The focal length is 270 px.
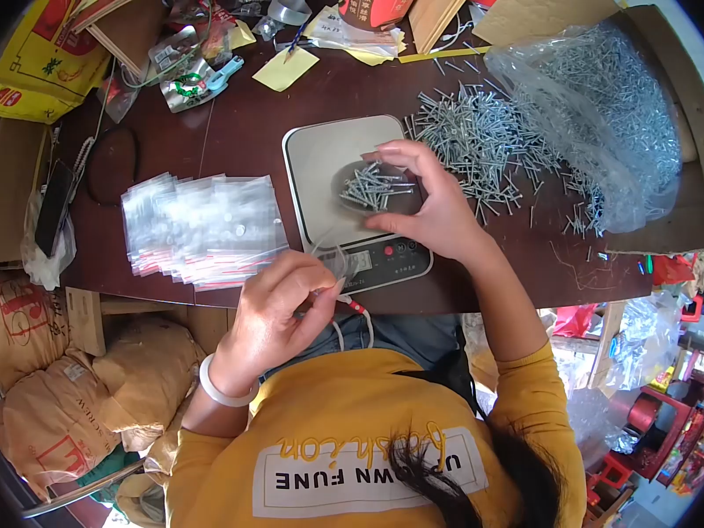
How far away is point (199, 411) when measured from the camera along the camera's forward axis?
9.62 inches

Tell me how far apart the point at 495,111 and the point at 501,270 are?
10.27 inches

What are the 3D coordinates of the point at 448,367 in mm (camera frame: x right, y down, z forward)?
(158, 169, 401)

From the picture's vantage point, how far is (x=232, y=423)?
0.256 metres

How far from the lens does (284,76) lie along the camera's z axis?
0.301 meters

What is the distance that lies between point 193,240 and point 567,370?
1405 millimetres

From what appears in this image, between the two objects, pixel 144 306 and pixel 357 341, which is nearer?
pixel 357 341

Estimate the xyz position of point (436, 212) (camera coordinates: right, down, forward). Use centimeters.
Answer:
(7.7, -4.6, 23.4)

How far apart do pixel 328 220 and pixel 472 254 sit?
0.497 feet

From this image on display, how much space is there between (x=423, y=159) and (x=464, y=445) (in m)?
0.261

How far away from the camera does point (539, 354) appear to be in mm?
268

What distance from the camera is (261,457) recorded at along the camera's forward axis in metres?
0.181

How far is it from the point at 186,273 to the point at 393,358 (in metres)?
0.301

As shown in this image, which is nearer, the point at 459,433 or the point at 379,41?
the point at 459,433

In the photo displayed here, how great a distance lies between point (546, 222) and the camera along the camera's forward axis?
1.225 ft

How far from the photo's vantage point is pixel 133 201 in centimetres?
28.0

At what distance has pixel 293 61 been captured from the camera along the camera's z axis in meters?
0.299

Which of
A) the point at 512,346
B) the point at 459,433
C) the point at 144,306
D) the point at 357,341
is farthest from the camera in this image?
the point at 144,306

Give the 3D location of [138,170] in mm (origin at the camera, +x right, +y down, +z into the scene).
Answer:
(-308, -135, 283)

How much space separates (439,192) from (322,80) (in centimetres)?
23.6

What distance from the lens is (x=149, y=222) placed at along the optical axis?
11.49 inches

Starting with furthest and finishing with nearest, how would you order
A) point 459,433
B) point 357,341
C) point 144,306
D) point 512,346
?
point 144,306
point 357,341
point 512,346
point 459,433

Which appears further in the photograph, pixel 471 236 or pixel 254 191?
pixel 254 191
